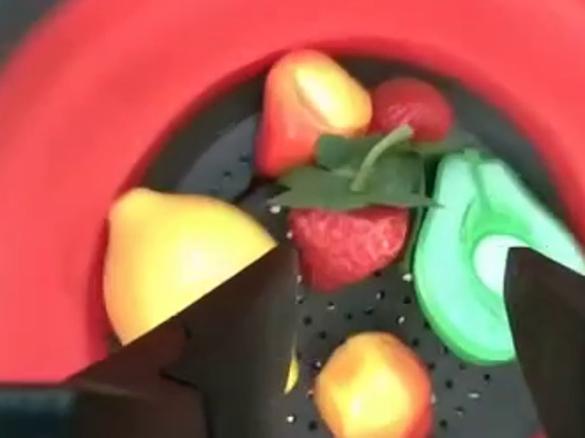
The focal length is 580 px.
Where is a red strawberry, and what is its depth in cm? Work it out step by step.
Position in the image: (345, 241)
Edges: (348, 210), (351, 281)
Apparent span = sqrt((351 - 348)**2 + (281 - 210)**2) = 71 px
Real span ~ 2.0 cm
Depth = focal length * real span / apparent span = 580 * 2.0 / 71 = 16.3 cm
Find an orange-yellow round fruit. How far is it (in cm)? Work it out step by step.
Position in the image: (184, 239)
Edges: (104, 284), (226, 203)
Apparent span = sqrt((226 - 104)**2 + (284 - 203)**2) = 146 px
Real span ~ 3.5 cm
Depth = focal length * real span / apparent span = 580 * 3.5 / 146 = 13.9 cm
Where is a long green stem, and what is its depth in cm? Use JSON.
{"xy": [402, 135], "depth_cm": 14.8}
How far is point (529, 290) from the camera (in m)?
0.091
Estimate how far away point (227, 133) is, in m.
0.169
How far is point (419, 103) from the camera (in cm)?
16.2
